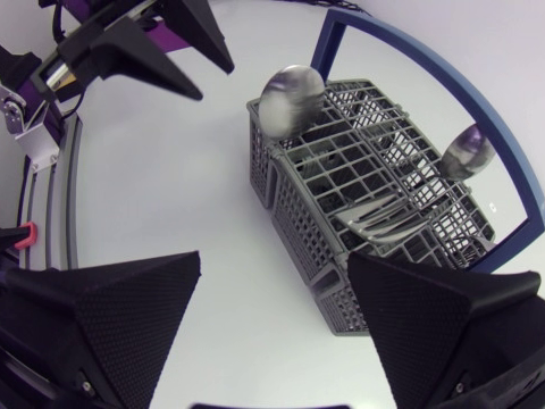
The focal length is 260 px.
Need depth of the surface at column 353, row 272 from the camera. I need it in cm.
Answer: approximately 10.3 centimeters
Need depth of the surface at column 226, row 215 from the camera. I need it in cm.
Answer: approximately 29.4 centimeters
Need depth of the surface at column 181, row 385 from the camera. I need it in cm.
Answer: approximately 19.9 centimeters
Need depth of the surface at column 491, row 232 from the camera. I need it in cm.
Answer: approximately 16.4 centimeters
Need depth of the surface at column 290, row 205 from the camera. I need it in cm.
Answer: approximately 21.1 centimeters
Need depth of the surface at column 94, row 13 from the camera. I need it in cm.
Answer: approximately 9.7 centimeters
